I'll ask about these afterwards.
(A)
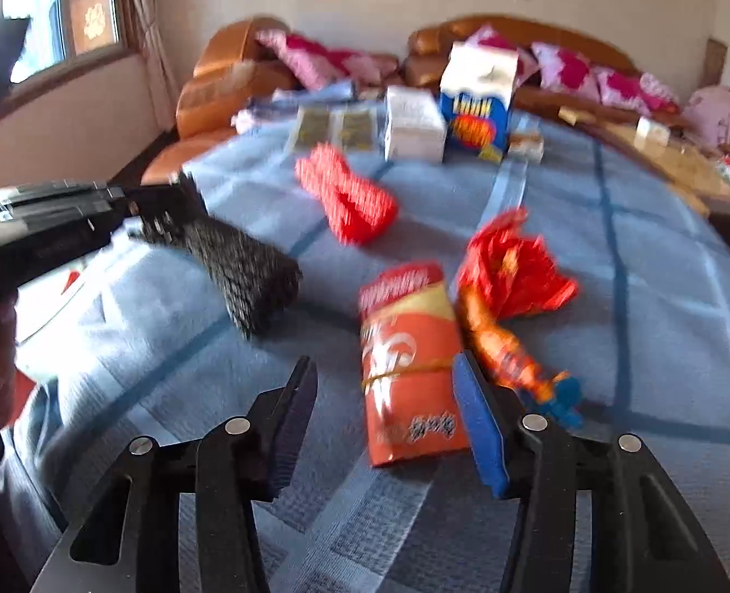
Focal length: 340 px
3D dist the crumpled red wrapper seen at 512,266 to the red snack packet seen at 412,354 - 7.6 cm
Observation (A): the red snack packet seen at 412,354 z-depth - 12.9 cm
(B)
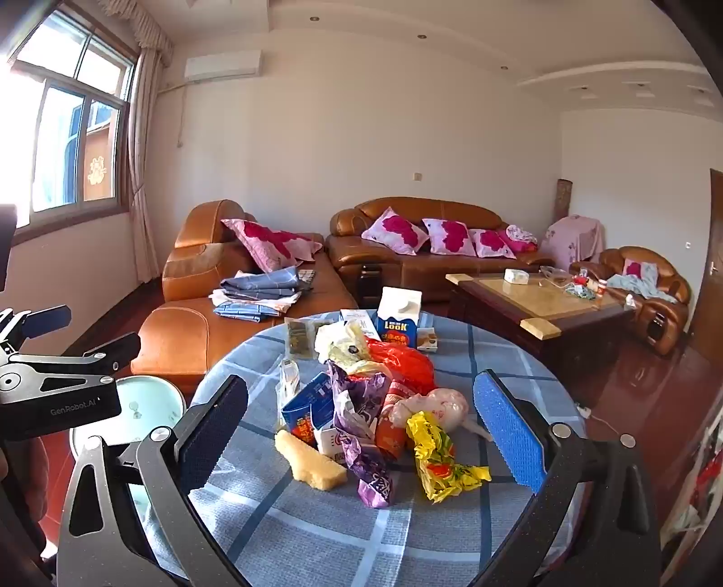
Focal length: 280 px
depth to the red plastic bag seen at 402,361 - 33.0 cm
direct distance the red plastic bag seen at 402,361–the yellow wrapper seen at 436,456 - 13.3 cm
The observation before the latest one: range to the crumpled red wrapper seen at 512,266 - 16.2 cm
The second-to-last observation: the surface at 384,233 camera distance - 22.6 cm
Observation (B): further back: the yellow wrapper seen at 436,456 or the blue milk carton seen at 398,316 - the blue milk carton
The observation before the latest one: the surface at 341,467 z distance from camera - 12.0 cm
